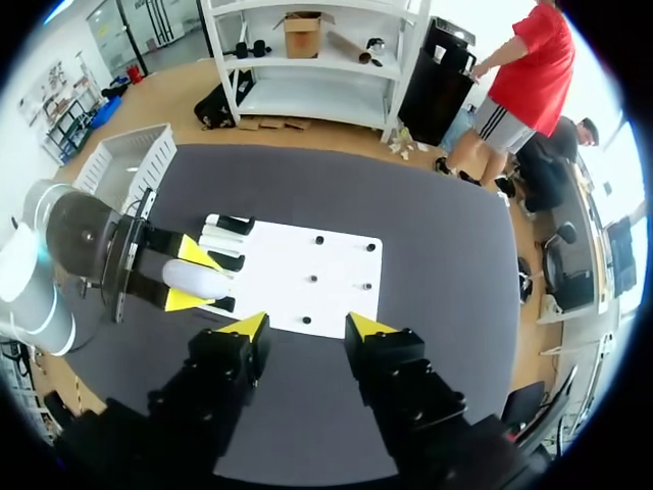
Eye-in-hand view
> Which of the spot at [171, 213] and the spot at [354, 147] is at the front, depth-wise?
The spot at [171, 213]
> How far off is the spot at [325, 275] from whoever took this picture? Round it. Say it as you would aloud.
Thirty-one centimetres
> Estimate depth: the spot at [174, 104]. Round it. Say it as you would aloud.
One hundred sixty-eight centimetres
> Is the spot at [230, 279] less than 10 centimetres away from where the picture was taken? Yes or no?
No
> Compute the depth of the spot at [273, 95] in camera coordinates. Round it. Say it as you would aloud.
One hundred thirty-eight centimetres
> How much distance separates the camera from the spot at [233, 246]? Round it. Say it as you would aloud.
Thirty-three centimetres
